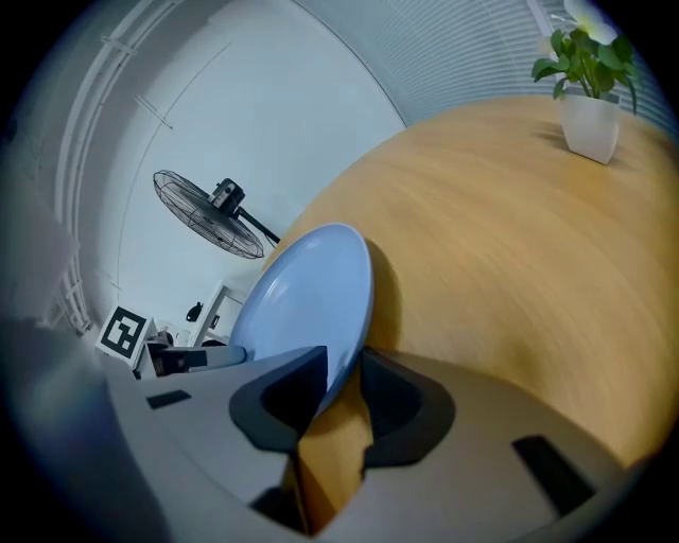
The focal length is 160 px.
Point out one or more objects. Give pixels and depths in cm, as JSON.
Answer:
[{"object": "blue plate", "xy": [309, 298], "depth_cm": 17.4}]

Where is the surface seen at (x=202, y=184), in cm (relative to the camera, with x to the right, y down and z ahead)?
(-122.5, -74.3, 103.0)

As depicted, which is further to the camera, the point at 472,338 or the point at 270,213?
the point at 270,213

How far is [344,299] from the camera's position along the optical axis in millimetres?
144

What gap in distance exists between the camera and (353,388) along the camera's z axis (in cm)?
10.0

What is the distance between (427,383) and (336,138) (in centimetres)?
147.1

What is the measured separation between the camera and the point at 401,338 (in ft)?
0.341

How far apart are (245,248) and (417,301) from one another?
3.307 feet

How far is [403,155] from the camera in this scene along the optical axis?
0.274m

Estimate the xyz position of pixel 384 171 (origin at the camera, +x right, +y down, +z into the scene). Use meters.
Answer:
(0.082, -0.193, 0.283)

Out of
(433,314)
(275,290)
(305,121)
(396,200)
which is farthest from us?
(305,121)

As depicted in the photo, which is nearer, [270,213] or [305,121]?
[305,121]

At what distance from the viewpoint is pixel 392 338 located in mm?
108

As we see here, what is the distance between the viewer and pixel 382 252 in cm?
16.4

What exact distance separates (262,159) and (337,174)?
2.093 feet

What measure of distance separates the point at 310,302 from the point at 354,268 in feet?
0.204

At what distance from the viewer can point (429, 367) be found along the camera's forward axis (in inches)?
3.22

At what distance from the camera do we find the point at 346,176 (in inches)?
16.69
